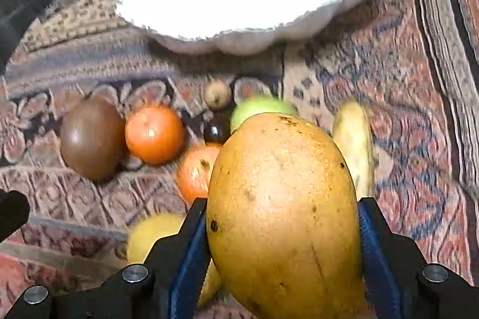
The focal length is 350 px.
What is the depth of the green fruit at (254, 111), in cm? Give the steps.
Physical span ≈ 4.0 cm
Opposite edges: (231, 118), (287, 102)
Span in the image = √((287 − 231)² + (118 − 102)²) = 58 px
Depth = focal length × physical span / span in the image = 350 × 4.0 / 58 = 24.1 cm
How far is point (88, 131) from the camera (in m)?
0.23
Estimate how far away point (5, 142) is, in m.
0.30
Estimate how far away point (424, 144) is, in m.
0.24
